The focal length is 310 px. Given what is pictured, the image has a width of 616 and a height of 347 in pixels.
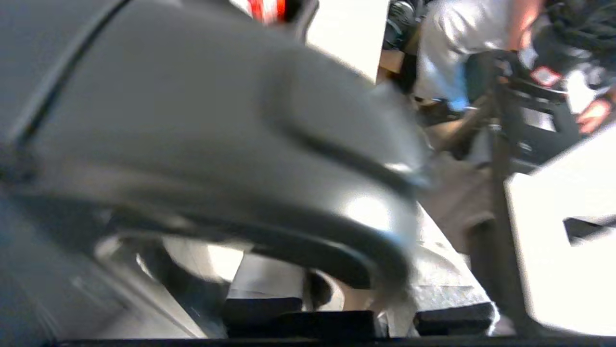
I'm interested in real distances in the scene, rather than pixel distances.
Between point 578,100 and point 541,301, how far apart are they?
422mm

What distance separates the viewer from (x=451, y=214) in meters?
1.44

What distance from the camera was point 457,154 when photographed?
56.48 inches

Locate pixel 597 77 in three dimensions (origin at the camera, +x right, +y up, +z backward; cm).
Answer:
(46.5, 16.0, -49.9)

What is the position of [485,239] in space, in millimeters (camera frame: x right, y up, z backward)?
(265, -93, -465)

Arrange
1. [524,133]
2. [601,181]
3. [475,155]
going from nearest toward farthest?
[601,181], [524,133], [475,155]

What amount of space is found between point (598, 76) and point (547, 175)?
0.863ft

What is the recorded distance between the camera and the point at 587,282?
11.84 inches

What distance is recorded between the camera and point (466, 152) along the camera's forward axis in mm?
1407

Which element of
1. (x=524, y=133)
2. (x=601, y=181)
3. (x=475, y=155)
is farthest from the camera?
(x=475, y=155)

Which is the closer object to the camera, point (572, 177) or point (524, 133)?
point (572, 177)

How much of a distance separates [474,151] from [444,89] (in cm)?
31.1

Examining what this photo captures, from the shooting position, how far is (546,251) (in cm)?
34.6

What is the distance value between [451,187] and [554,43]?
1.11m

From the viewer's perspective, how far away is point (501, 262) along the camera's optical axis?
37.1cm

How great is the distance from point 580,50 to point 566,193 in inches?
10.83

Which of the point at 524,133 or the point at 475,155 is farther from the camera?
the point at 475,155

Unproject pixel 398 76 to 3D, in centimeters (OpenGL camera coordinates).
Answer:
(47.8, 53.0, -165.3)

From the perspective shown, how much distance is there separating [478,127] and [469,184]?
1.238ft

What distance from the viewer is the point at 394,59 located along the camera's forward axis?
1.62 metres

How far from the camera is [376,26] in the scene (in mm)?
539

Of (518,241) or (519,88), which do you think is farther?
(519,88)

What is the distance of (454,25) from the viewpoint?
110.2cm
